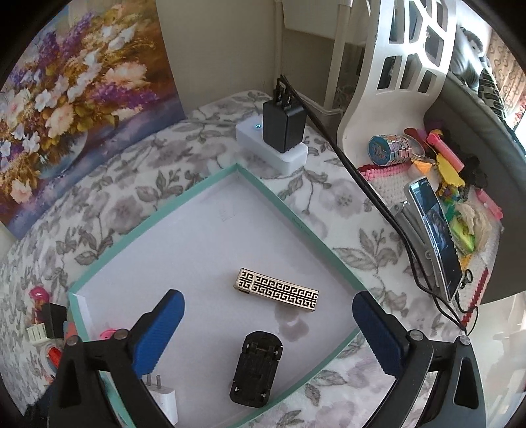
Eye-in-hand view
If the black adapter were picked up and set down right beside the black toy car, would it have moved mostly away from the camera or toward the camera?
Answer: Toward the camera.
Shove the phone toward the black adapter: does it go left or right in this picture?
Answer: Left.
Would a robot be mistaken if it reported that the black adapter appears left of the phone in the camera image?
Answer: No.
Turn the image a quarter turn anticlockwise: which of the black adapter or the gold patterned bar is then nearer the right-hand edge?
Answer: The gold patterned bar.
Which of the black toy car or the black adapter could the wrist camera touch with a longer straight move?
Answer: The black adapter.
